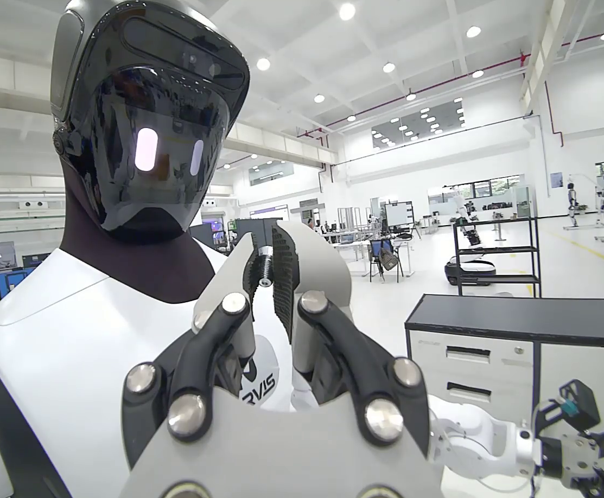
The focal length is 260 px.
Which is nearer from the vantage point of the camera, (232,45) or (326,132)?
(232,45)

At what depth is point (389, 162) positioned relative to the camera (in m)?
6.717

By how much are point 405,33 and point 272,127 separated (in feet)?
11.657

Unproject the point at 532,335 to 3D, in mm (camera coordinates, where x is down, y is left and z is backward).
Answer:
(245, -646, -736)

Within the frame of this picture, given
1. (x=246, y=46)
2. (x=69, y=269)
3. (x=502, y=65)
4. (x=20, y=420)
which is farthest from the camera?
(x=502, y=65)

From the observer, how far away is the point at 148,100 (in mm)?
210

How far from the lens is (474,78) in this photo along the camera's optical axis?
566.9cm

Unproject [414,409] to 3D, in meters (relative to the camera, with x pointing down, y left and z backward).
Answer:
(0.040, -0.027, -0.066)

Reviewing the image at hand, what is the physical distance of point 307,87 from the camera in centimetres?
518.3

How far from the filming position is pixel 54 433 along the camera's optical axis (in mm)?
159

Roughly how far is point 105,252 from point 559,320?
113.5 centimetres

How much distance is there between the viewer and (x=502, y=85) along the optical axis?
18.558 ft

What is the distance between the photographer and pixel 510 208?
5.625m

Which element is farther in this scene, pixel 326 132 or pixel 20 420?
pixel 326 132

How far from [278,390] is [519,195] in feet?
23.505

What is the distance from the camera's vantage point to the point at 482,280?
2.812 meters

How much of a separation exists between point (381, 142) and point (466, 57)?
97.34 inches

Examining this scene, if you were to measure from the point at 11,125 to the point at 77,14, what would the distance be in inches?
216.96

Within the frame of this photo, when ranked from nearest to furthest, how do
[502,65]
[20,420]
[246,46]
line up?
1. [20,420]
2. [246,46]
3. [502,65]

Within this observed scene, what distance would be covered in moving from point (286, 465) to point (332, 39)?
209.46 inches

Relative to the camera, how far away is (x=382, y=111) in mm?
6520

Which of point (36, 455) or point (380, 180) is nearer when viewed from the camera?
point (36, 455)

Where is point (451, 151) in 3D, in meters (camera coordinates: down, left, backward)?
(-2.326, -3.518, -6.214)
